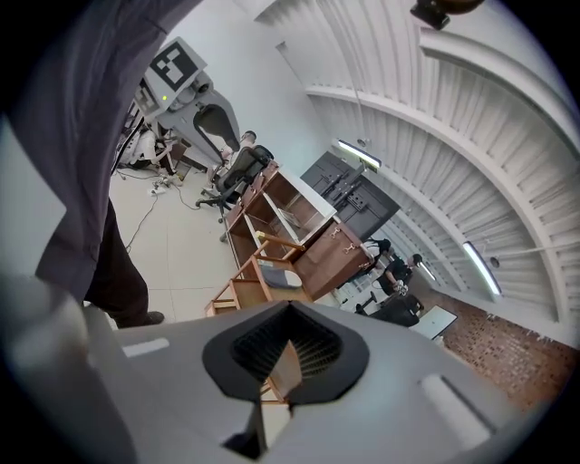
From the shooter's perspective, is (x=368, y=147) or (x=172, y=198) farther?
(x=368, y=147)

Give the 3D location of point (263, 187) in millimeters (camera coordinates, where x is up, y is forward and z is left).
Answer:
(414, 1219, 254)

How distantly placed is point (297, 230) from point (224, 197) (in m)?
1.03

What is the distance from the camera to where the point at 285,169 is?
1.11m

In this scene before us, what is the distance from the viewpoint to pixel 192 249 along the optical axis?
1077 millimetres

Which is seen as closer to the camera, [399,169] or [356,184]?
[356,184]

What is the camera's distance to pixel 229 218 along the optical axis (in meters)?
1.46

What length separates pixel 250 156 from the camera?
4.574ft

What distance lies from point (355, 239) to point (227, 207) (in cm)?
176.5

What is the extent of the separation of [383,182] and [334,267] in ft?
11.87

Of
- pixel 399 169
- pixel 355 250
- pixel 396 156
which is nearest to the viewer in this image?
pixel 355 250

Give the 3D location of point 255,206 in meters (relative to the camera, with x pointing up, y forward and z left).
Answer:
(0.256, 1.325, 0.354)

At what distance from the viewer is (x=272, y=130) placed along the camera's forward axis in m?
2.40

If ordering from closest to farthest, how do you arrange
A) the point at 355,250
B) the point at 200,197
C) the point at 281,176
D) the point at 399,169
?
1. the point at 355,250
2. the point at 281,176
3. the point at 200,197
4. the point at 399,169

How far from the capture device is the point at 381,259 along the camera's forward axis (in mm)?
2378

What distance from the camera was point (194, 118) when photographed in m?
0.13

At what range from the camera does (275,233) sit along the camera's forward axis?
4.949 feet

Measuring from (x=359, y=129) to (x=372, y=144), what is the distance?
424 mm

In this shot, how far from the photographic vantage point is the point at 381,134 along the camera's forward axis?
1.88m

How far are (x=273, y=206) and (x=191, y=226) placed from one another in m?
0.93

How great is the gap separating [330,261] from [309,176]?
1311 millimetres

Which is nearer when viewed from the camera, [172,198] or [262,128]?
[172,198]

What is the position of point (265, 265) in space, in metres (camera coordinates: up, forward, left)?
(-0.161, 0.624, 0.120)
